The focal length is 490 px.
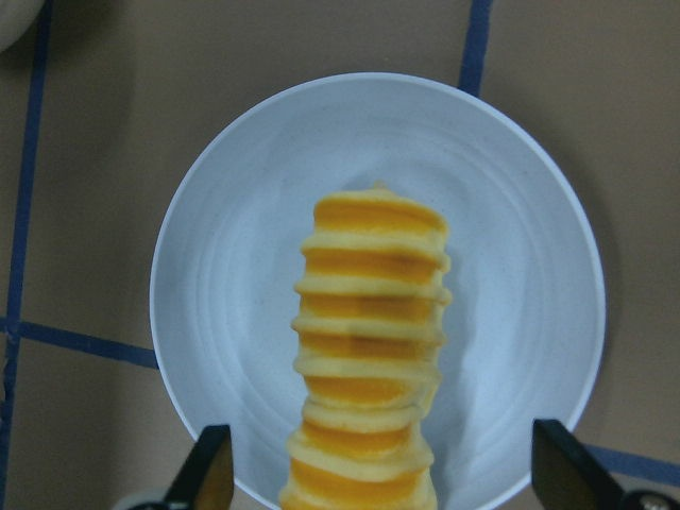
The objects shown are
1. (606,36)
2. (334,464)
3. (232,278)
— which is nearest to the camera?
(334,464)

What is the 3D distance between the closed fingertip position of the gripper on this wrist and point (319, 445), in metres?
0.037

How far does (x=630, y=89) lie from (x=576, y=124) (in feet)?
0.083

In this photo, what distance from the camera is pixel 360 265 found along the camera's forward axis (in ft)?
0.640

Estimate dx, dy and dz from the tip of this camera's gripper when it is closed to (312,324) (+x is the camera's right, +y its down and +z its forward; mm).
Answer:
(-23, -30, 36)

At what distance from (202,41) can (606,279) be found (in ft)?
0.749

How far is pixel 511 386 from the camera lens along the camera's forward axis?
21.4cm

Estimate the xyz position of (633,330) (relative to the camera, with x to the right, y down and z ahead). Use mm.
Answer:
(124, 32, 210)

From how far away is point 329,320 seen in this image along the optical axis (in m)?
0.194

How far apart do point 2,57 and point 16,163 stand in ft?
0.209

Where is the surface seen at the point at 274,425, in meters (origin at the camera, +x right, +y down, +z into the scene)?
(-0.034, 0.085, 0.246)

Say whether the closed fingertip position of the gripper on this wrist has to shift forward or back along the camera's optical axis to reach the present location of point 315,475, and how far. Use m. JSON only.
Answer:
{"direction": "forward", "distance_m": 0.028}

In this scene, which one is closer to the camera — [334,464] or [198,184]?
[334,464]

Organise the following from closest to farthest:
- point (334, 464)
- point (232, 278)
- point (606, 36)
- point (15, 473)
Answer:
point (334, 464), point (606, 36), point (232, 278), point (15, 473)

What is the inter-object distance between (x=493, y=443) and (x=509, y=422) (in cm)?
1.2

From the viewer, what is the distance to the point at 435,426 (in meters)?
0.229

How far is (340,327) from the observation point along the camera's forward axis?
192 mm

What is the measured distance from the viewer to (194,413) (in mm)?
237

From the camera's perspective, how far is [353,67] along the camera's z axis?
240 mm

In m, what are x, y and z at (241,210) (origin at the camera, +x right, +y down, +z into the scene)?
(-0.051, -0.022, 0.250)

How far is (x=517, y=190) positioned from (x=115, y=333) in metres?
0.224

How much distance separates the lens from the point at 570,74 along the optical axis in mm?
214

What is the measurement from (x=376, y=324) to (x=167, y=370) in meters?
0.112

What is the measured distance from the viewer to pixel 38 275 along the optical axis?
289 mm

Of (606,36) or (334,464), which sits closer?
(334,464)

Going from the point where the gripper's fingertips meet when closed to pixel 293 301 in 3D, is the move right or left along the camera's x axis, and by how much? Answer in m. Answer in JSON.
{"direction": "left", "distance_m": 0.036}

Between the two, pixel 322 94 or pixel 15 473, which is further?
pixel 15 473
